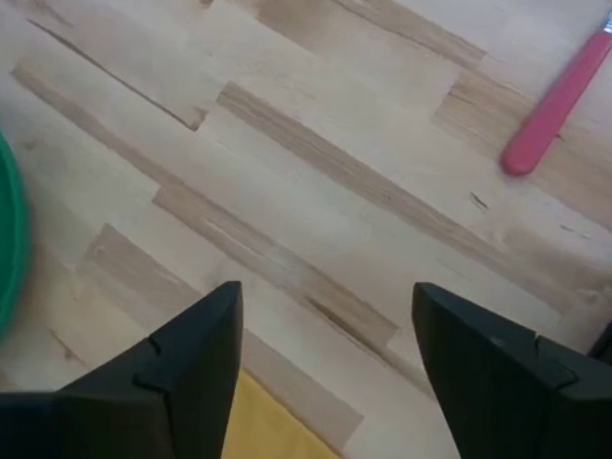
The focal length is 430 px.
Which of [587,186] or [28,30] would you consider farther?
[28,30]

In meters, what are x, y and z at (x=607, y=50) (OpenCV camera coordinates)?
(0.180, -0.107, 0.256)

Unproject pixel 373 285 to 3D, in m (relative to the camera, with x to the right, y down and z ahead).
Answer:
(0.043, 0.035, 0.273)

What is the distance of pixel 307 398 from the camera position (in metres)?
0.27

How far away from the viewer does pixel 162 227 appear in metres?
0.30

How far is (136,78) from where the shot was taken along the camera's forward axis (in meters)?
0.31

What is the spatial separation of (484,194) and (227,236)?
6.58 inches

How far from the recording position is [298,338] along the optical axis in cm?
27.8

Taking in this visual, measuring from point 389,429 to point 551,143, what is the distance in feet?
0.66

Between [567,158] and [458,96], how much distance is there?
0.248 feet

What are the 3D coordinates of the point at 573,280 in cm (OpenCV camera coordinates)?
(15.9, 3.0, 25.7)

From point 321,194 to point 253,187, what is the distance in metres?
0.05

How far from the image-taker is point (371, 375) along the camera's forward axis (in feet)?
0.89

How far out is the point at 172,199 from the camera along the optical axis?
29.6 centimetres

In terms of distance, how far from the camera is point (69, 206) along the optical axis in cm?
30.7

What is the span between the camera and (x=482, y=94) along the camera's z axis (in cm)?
27.1

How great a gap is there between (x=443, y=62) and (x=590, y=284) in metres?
0.16

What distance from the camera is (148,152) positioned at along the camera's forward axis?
30.1cm

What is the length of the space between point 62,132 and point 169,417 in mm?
318
